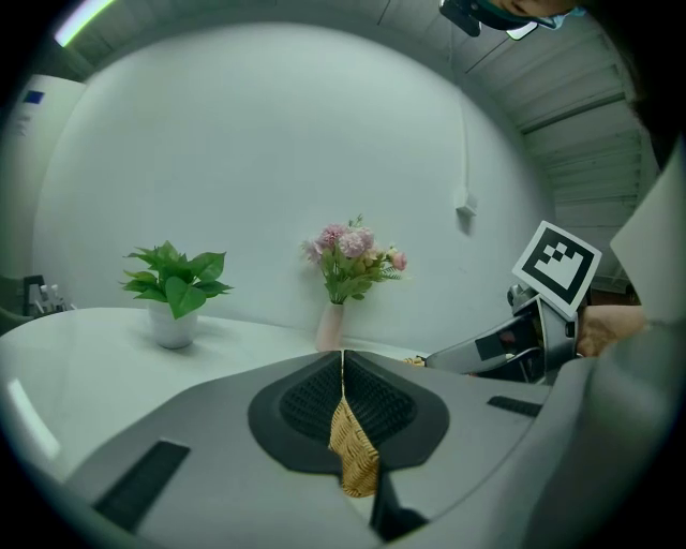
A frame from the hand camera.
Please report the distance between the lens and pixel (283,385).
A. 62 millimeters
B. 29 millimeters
A. 62 millimeters
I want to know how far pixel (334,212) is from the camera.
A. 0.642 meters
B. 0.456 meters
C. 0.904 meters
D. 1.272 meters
B. 0.456 meters
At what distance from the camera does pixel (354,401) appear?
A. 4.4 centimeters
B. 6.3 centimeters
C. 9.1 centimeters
C. 9.1 centimeters
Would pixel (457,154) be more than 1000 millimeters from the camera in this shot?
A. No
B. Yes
A. No
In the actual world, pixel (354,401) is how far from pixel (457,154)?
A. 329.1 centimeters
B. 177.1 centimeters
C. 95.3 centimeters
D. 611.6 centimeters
C. 95.3 centimeters
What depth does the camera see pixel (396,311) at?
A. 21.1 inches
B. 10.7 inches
A. 21.1 inches
